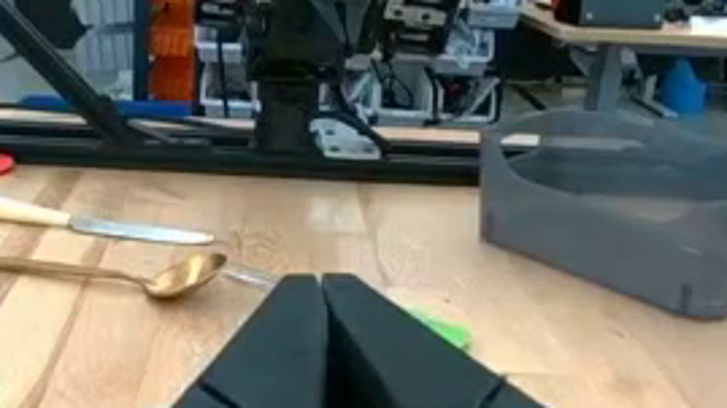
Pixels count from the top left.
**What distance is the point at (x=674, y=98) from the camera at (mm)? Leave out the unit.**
4513

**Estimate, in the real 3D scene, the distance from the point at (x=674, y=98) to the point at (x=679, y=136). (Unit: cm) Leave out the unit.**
406.1

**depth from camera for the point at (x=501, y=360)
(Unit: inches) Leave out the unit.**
19.9

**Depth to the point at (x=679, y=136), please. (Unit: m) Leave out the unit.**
0.684

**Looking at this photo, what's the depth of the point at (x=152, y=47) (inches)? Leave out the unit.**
110.3

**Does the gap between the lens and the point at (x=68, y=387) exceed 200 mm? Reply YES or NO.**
YES

